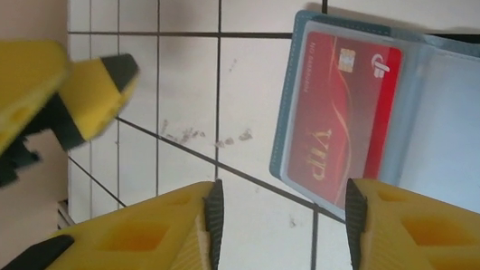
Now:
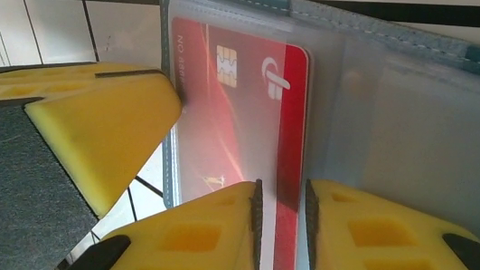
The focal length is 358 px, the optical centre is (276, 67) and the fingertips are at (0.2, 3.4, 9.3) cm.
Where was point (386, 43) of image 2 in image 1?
[442, 48]
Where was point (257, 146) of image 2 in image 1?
[361, 107]
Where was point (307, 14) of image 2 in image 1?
[400, 34]
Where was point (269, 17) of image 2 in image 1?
[378, 34]
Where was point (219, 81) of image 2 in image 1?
[338, 69]
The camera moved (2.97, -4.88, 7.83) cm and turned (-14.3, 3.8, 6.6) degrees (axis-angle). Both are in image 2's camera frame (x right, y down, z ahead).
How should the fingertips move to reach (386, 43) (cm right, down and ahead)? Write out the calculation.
In image 1: (442, 48)
Lens distortion: small
Without the rotation = (442, 48) rotated by (14.3, -3.8, -6.6) degrees = (413, -61)
Disparity in y = -61 − 43 = -104 px
Pixels from centre = -61 − 67 = -128 px
Depth = (focal length × move down − pixels from centre × move ahead) / disparity = (358 × (-4.88) − (-128) × 7.83) / (-104) = (-1747.04 − (-1002.24)) / (-104) = -744.8 / (-104) = 7.2 cm
Right of the camera = (x − centre x) × depth / focal length = (386 − 276) × 7.2 / 358 = 2.2 cm
Down from the camera = (y − centre y) × depth / focal length = (43 − 67) × 7.2 / 358 = -0.5 cm
Offset = (right, down, depth) − fingertips = (2.2, -0.5, 7.2) − (0.2, 3.4, 9.3) = (2.0, -3.9, -2.1) cm
If I closed now, would that point be between the fingertips? no
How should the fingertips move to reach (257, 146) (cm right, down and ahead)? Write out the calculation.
In image 1: (361, 107)
Lens distortion: small
Without the rotation = (361, 107) rotated by (14.3, -3.8, -6.6) degrees = (336, 9)
Disparity in y = 9 − 146 = -137 px
Pixels from centre = 9 − 67 = -58 px
Depth = (focal length × move down − pixels from centre × move ahead) / disparity = (358 × (-4.88) − (-58) × 7.83) / (-137) = (-1747.04 − (-454.14)) / (-137) = -1292.9 / (-137) = 9.4 cm
Right of the camera = (x − centre x) × depth / focal length = (257 − 276) × 9.4 / 358 = -0.5 cm
Down from the camera = (y − centre y) × depth / focal length = (146 − 67) × 9.4 / 358 = 2.1 cm
Offset = (right, down, depth) − fingertips = (-0.5, 2.1, 9.4) − (0.2, 3.4, 9.3) = (-0.7, -1.3, 0.1) cm
If I closed now, would that point be between the fingertips? maybe
